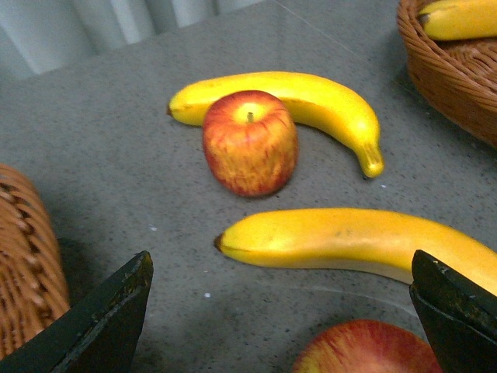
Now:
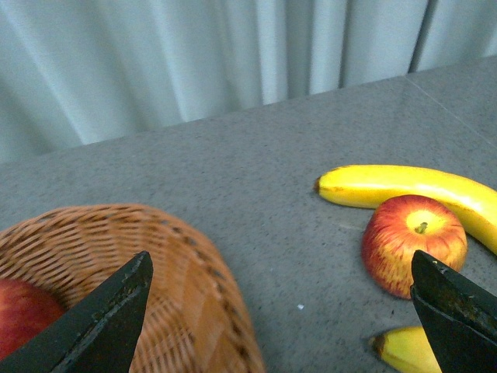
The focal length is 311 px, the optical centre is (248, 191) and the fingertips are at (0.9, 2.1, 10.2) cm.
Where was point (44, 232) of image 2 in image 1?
out of view
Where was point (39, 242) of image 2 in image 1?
out of view
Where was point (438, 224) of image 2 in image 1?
[263, 111]
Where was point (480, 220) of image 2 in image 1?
[319, 110]
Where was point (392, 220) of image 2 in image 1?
[217, 116]
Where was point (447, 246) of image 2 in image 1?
[266, 128]
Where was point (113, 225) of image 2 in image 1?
out of view
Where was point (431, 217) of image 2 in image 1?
[257, 106]
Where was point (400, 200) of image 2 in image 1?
[228, 98]
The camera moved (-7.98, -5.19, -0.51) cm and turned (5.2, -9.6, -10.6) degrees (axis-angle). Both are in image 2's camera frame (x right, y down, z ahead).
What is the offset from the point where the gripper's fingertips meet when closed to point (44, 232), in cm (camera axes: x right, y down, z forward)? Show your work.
Same point in image 1: out of view, so can't triangulate
Depth ≈ 24.1 cm
Right of the camera ≈ -16.0 cm
Down from the camera ≈ 3.3 cm
From the fingertips = (right, down, depth) - fingertips = (-16.0, 3.3, 24.1) - (0.9, 2.1, 10.2) = (-16.9, 1.2, 13.9) cm
Would closing now pinch that exact spot? no
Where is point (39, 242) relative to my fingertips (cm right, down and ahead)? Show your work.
Same point in image 1: out of view, so can't triangulate
Depth ≈ 24.0 cm
Right of the camera ≈ -16.4 cm
Down from the camera ≈ 4.0 cm
From the fingertips = (right, down, depth) - fingertips = (-16.4, 4.0, 24.0) - (0.9, 2.1, 10.2) = (-17.3, 1.9, 13.8) cm
Would closing now pinch that exact spot? no
